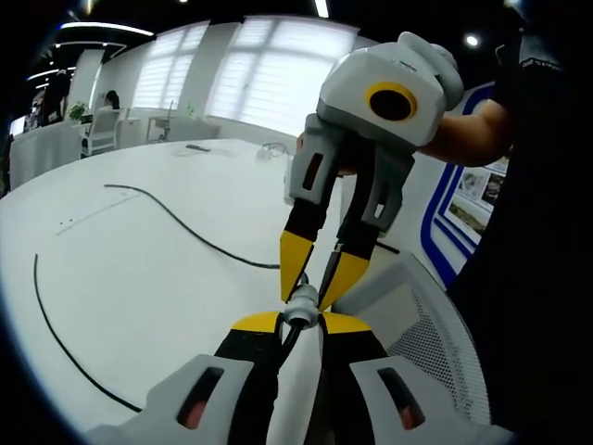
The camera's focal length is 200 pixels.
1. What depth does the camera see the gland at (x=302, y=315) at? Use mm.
106 mm
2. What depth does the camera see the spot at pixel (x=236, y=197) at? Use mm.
615 mm
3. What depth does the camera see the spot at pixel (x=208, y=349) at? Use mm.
195 mm
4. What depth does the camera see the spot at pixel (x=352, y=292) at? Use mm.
332 mm
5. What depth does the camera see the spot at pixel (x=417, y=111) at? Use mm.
80 mm
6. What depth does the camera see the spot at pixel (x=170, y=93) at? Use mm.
2374 mm
